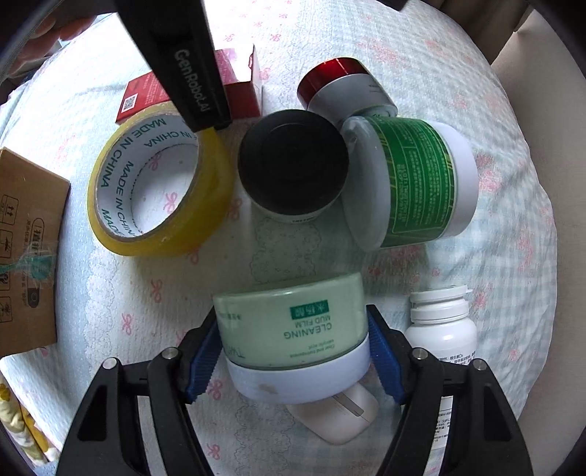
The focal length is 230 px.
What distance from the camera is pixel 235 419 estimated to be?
0.390 feet

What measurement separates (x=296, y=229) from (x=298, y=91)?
0.293ft

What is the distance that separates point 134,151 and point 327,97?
129mm

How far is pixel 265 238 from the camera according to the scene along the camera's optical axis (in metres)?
0.134

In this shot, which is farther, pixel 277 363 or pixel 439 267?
pixel 439 267

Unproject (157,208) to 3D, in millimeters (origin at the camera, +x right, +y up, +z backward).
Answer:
(-95, 29, -134)

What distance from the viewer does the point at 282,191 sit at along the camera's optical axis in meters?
0.096

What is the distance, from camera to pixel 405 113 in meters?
0.140

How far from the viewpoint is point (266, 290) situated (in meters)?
0.077

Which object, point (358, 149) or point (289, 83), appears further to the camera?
point (289, 83)

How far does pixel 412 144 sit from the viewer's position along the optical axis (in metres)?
0.074

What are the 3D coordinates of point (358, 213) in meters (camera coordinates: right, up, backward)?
(0.031, 0.018, -0.105)

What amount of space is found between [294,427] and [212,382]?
6.4cm

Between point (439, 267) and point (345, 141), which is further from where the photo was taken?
point (439, 267)

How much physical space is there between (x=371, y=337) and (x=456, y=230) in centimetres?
6.7

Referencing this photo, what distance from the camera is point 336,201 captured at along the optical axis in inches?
5.36

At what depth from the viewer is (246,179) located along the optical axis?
0.098m
